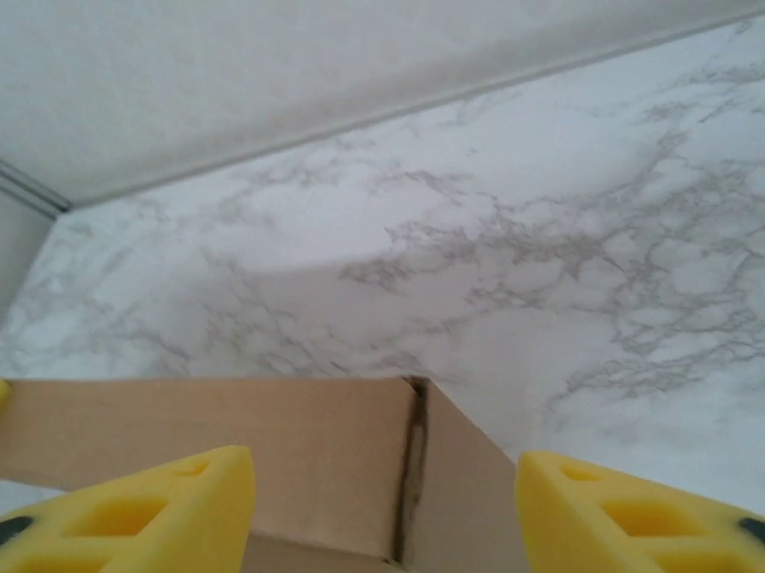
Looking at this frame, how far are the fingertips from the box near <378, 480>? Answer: 43 mm
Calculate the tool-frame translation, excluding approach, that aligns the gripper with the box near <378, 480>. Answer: left by 2 mm / down by 32 mm
